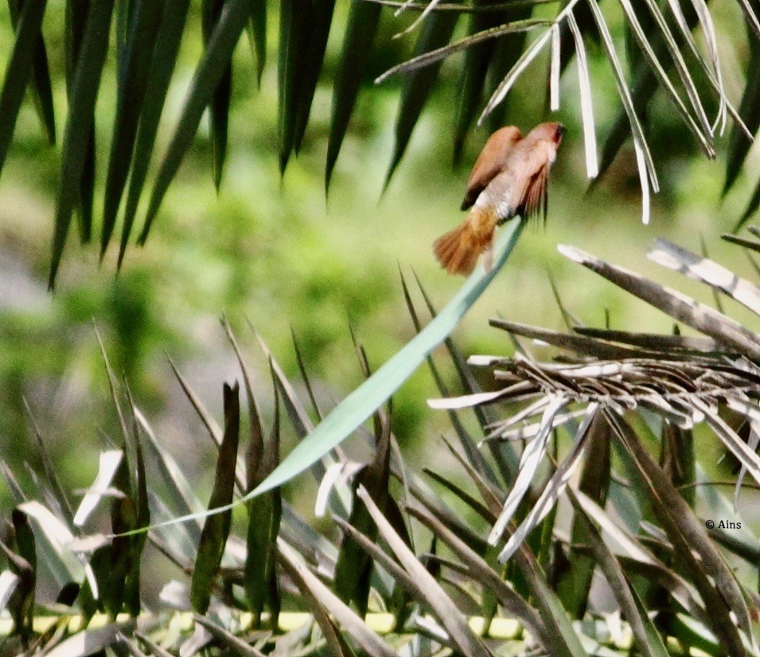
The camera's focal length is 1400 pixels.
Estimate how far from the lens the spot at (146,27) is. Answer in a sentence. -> Its depth is about 85.7 cm.
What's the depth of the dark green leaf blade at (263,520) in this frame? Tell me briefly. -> 76.7 cm from the camera.
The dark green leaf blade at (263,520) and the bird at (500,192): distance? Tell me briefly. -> ~23.1 cm
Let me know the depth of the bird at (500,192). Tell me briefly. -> 81.0 cm, roughly.
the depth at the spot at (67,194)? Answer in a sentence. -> The spot at (67,194) sits about 85.8 cm away.
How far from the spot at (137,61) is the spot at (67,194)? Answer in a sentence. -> My estimate is 9.5 cm.
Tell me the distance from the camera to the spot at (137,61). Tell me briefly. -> Around 87.4 cm.
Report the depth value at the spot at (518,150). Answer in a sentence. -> It's roughly 82.7 cm from the lens.
